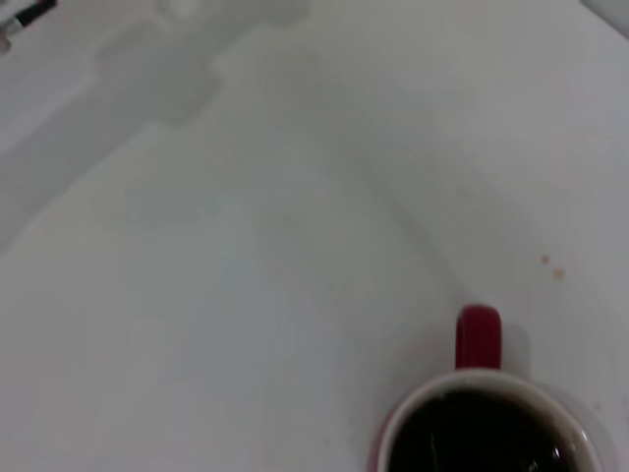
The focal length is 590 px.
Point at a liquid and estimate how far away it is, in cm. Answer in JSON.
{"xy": [466, 430], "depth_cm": 25.3}
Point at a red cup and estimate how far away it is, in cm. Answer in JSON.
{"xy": [479, 329], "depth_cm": 26.3}
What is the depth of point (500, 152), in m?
0.367
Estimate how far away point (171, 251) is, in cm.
36.3
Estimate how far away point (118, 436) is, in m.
0.319
